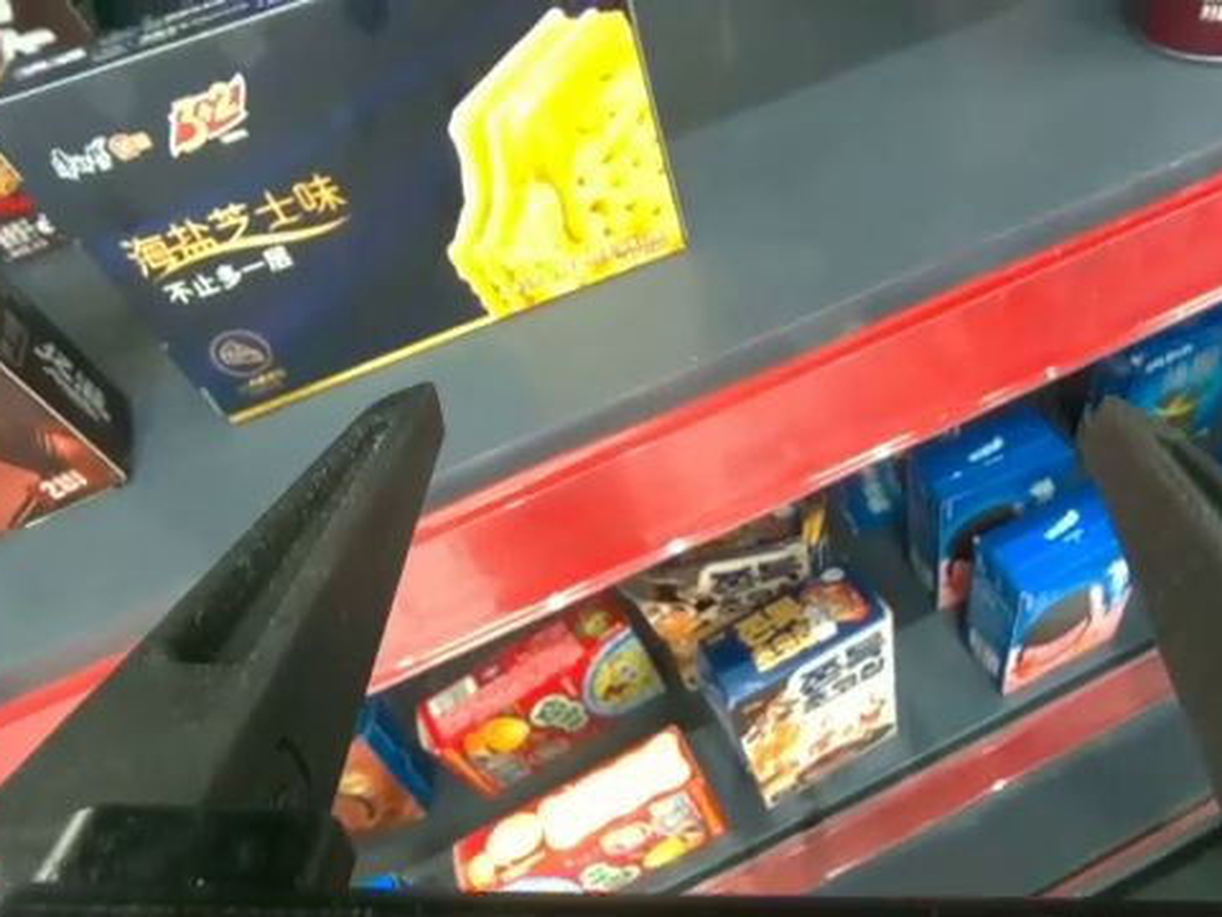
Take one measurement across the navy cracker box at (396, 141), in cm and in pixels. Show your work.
True span: about 15.9 cm
Endpoints: (95, 259), (636, 49)
Apparent span = sqrt((636 - 95)^2 + (259 - 49)^2) = 580 px
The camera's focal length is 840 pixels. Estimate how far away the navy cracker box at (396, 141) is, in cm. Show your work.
Depth = focal length * true span / apparent span = 840 * 15.9 / 580 = 23.0 cm
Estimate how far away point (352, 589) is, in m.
0.094
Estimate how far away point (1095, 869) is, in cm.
83.3
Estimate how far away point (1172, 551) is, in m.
0.099
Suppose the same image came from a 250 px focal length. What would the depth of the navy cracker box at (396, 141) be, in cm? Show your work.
Depth = focal length * true span / apparent span = 250 * 15.9 / 580 = 6.9 cm
